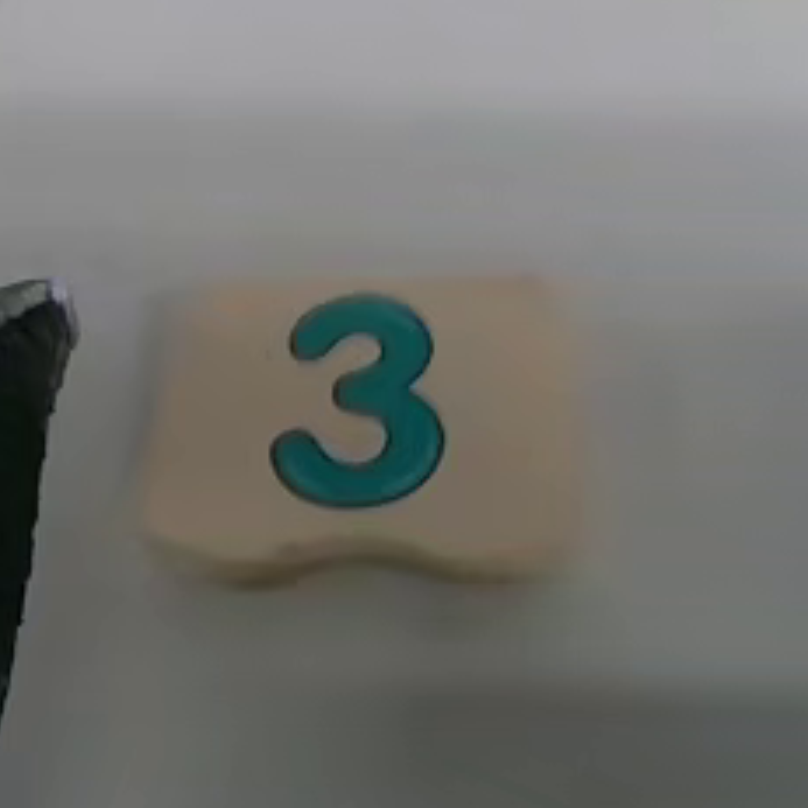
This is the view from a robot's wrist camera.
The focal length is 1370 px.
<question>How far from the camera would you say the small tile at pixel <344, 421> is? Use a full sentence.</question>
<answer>The range from the camera to the small tile at pixel <344, 421> is 4.7 inches.</answer>
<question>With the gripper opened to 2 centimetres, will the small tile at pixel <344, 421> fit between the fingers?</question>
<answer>No</answer>
